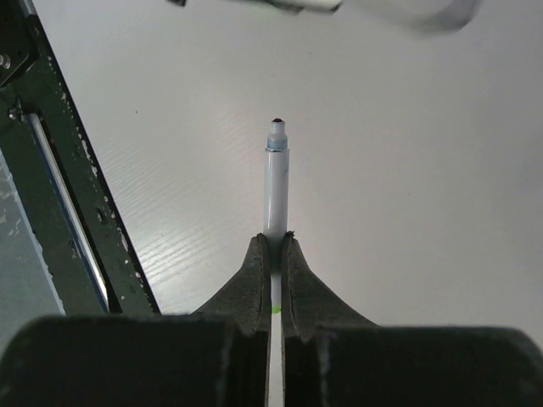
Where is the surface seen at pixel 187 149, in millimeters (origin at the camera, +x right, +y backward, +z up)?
(-72, -315, 46)

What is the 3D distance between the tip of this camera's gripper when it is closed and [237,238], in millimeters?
157

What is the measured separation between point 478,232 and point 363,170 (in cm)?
8.4

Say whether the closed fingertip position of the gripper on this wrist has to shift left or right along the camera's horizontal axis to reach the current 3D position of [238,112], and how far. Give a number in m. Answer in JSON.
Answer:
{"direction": "left", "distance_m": 0.028}

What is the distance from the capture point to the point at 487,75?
0.218m

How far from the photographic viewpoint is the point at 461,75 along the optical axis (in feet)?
0.735

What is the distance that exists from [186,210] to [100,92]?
145 millimetres

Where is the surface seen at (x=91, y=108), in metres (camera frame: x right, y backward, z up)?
(-0.174, -0.357, 0.091)

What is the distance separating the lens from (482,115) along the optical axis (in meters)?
0.222

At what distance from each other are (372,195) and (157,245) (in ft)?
0.657

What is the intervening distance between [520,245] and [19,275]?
49.3cm

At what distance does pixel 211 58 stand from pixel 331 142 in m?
0.122

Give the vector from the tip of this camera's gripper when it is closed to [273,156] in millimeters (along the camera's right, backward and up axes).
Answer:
(-2, 22, 33)

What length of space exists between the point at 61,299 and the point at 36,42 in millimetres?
269

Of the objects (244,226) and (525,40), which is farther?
(244,226)

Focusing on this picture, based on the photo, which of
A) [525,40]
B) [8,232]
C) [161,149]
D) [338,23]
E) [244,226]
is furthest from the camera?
[8,232]

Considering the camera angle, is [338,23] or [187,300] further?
[187,300]

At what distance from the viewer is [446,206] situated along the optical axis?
0.235m

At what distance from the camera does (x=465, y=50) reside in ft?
0.727

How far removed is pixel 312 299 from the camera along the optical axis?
0.085 m

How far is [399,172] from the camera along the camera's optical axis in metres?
0.245

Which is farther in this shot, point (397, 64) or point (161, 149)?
point (161, 149)

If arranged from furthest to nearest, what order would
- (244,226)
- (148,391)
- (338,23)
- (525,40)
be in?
(244,226) → (338,23) → (525,40) → (148,391)

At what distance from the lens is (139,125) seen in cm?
33.4

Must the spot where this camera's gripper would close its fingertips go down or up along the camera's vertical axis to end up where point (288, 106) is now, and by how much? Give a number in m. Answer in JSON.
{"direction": "up", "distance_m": 0.089}

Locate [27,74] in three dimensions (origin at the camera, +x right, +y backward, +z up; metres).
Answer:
(-0.257, -0.388, 0.136)

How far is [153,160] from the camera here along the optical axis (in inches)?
13.04
